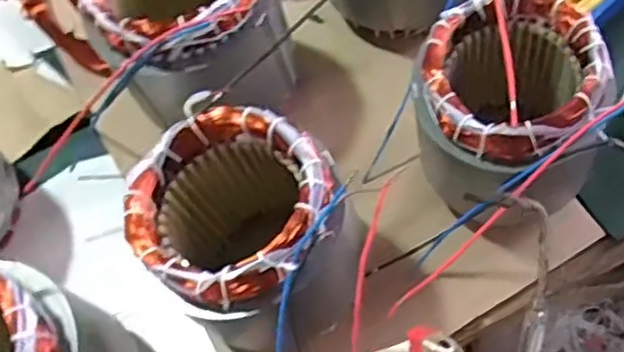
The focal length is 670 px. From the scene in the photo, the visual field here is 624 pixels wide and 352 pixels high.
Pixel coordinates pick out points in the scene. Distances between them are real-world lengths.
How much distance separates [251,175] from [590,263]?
0.316 m

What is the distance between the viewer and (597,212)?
58.8 centimetres

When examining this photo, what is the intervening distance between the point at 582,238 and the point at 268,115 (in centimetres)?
30.5

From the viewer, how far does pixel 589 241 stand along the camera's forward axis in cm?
58.0

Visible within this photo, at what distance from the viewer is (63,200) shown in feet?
2.320

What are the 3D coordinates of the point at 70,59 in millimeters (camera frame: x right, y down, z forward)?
(-245, -119, 796)

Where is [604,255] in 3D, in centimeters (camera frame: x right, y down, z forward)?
(26.6, 7.1, 57.2)

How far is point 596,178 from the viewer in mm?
590

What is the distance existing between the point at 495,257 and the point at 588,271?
0.087 metres

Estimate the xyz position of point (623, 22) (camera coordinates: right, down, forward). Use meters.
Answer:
(0.345, -0.171, 0.711)

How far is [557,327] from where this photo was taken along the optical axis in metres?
1.138

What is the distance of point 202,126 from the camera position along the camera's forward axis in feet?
1.675

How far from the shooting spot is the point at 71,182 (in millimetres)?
712

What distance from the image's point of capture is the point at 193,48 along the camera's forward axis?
0.588 metres

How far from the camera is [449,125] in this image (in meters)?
0.490
